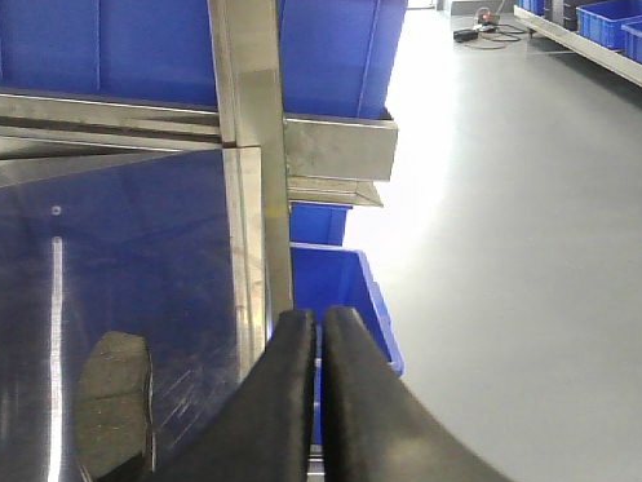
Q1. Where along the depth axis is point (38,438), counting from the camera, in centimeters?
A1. Approximately 31.4 cm

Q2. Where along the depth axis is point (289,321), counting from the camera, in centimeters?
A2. Approximately 11.7 cm

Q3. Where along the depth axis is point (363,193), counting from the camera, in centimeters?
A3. Approximately 77.2 cm

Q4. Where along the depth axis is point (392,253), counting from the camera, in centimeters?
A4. Approximately 220.3 cm

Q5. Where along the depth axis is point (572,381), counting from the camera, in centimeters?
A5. Approximately 164.2 cm

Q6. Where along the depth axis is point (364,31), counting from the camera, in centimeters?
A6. Approximately 69.3 cm

